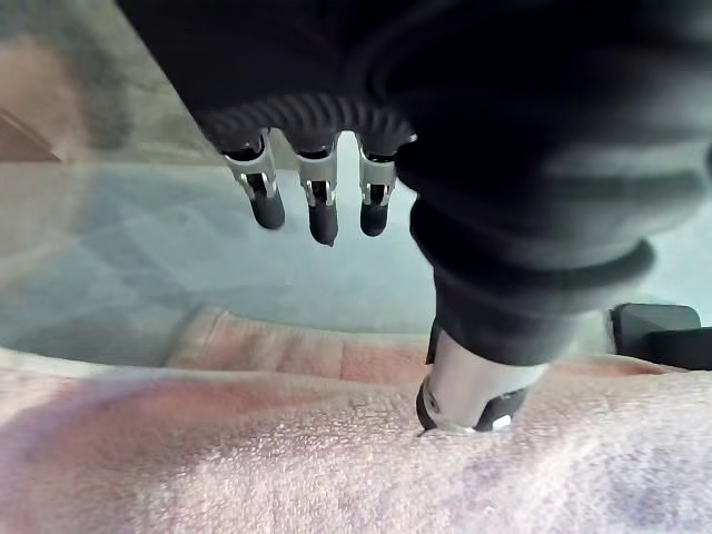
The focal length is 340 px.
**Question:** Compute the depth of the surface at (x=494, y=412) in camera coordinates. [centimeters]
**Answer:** 9.4 centimeters.

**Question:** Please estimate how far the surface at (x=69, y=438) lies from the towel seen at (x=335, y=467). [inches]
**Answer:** I'd say 5.4 inches.

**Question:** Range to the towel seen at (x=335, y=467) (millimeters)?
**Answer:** 156 millimeters, roughly.

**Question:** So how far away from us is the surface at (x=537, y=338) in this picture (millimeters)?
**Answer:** The surface at (x=537, y=338) sits about 67 millimeters away.

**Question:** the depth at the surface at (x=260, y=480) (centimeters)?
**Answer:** Roughly 15.4 centimeters from the viewpoint.

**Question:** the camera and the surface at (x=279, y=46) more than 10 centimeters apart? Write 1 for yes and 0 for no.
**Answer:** 0

